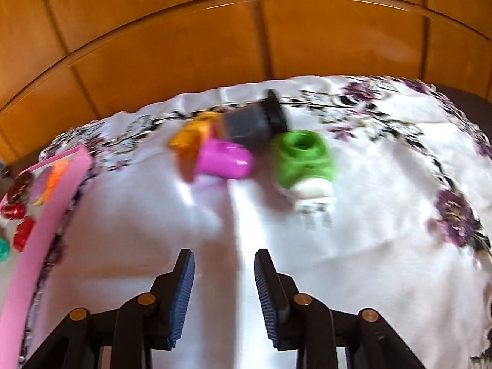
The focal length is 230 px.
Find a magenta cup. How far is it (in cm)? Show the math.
Position in the image: (219, 158)
Endpoints: (222, 176), (228, 142)
Apparent span = sqrt((228 - 222)**2 + (176 - 142)**2) = 35 px
Physical span ~ 3.0 cm
Depth = focal length * physical span / apparent span = 230 * 3.0 / 35 = 19.7 cm
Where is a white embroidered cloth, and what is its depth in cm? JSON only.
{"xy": [410, 236], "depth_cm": 13.0}
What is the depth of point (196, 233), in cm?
17.0
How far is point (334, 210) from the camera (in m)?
0.164
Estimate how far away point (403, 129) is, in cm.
20.7
